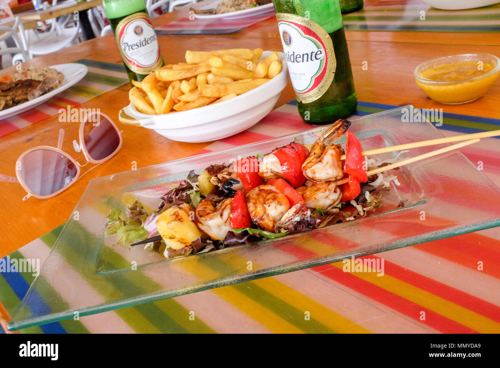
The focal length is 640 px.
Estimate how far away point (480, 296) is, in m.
0.478
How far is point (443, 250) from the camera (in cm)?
51.3
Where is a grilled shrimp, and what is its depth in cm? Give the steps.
Pixel: (326, 155)
Edge pixels: (315, 182), (341, 119)
Span in pixels = √((341 - 315)² + (182 - 119)²) = 68 px
True span ≈ 6.0 cm
Depth = focal length · true span / span in pixels = 640 · 6.0 / 68 = 56.5 cm
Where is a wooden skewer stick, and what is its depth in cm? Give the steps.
Pixel: (413, 159)
Edge pixels: (335, 183), (479, 139)
Span in pixels = √((479 - 335)² + (183 - 139)²) = 151 px
True span ≈ 12.4 cm
Depth = focal length · true span / span in pixels = 640 · 12.4 / 151 = 52.6 cm
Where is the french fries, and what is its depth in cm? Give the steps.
Pixel: (203, 80)
Edge pixels: (130, 99), (278, 61)
Span in pixels = √((278 - 130)² + (99 - 61)²) = 153 px
True span ≈ 17.2 cm
Depth = focal length · true span / span in pixels = 640 · 17.2 / 153 = 71.9 cm
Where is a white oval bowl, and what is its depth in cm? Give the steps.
Pixel: (217, 112)
Edge pixels: (142, 126), (286, 86)
Span in pixels = √((286 - 142)² + (126 - 86)²) = 149 px
True span ≈ 16.3 cm
Depth = focal length · true span / span in pixels = 640 · 16.3 / 149 = 70.0 cm
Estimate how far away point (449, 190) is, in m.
0.510
